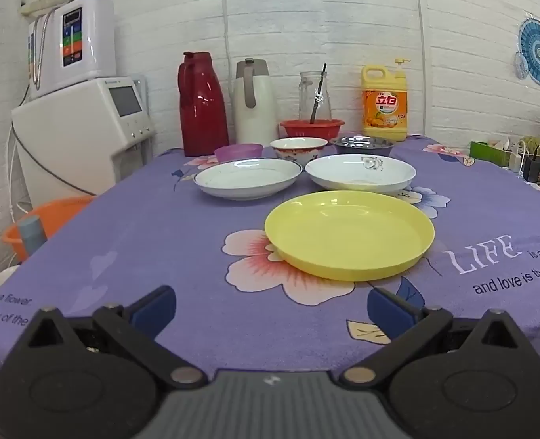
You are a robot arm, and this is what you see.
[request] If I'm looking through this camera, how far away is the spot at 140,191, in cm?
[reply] about 50.9 cm
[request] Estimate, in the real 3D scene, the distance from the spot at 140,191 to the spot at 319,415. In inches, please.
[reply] about 20.9 in
